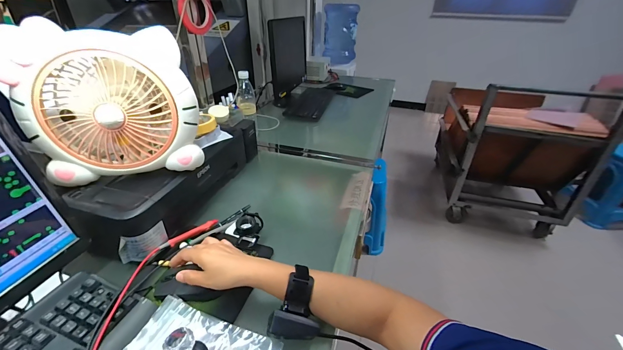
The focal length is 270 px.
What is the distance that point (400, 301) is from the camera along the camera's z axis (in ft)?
1.243

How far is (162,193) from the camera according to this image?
50.3 cm

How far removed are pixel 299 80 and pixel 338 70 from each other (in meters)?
0.721

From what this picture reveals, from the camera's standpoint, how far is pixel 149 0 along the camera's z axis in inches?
74.11

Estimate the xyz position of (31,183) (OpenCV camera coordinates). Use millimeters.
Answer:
(-392, 11, 381)

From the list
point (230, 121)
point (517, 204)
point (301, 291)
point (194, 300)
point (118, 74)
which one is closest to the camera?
point (301, 291)

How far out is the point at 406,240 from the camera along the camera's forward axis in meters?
1.803

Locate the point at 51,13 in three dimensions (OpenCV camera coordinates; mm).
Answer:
(-1559, -972, 1637)

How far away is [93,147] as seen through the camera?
47.5 cm

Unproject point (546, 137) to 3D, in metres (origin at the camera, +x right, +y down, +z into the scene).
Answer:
(1.332, -0.214, 1.545)

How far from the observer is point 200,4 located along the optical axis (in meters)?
0.786

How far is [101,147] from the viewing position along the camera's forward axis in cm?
47.6

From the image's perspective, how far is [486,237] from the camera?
1.682 m

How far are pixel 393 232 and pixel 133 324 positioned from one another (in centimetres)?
165.4

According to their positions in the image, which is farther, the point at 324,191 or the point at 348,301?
the point at 324,191

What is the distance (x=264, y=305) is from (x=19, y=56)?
51.4 cm

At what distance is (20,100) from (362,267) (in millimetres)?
1460

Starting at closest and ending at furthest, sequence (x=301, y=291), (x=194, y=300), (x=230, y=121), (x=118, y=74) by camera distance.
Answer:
(x=301, y=291)
(x=194, y=300)
(x=118, y=74)
(x=230, y=121)

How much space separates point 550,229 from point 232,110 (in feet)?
6.561

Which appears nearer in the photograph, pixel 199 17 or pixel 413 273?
pixel 199 17

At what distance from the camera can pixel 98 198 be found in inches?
18.86

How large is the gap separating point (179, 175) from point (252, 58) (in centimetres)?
146.6

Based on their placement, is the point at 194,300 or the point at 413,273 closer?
the point at 194,300
